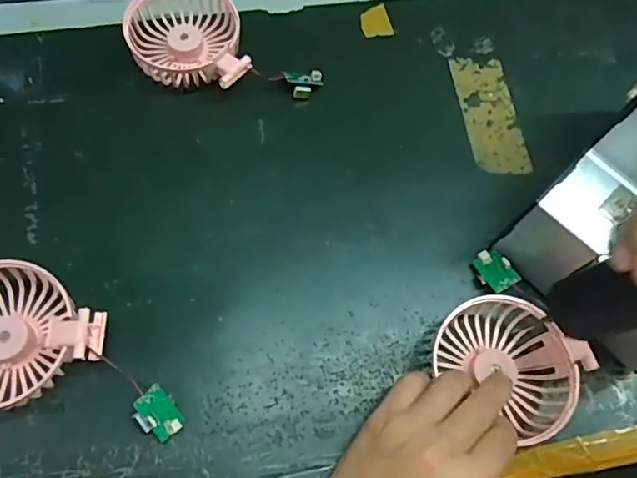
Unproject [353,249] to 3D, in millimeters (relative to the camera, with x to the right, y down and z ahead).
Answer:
(25, 7, 395)

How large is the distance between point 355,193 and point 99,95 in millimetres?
219

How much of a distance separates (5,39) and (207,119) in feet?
0.60

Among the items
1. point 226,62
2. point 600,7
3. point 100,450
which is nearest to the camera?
point 100,450

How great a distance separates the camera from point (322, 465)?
33.8 cm

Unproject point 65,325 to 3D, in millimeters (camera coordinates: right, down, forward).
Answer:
(-153, 53, 324)

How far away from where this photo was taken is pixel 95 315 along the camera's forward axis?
0.34 meters

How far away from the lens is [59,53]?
1.429ft

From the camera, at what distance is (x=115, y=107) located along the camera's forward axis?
0.42 meters

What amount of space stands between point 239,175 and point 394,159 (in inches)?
4.75

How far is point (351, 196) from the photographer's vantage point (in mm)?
409

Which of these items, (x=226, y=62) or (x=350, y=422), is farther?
(x=226, y=62)

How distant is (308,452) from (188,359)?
97 millimetres

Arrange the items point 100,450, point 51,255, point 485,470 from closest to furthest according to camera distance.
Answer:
point 485,470, point 100,450, point 51,255

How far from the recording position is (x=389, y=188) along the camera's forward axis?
0.41 meters

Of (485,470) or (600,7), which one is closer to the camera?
(485,470)

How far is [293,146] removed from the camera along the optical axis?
419mm

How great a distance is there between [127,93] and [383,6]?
0.766ft

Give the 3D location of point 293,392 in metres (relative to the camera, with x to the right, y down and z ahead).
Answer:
(-0.016, 0.100, 0.354)

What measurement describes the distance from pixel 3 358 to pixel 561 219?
0.35 m

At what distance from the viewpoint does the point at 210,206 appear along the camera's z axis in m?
0.40

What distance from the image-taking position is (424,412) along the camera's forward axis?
30.1cm

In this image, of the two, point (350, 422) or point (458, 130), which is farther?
point (458, 130)
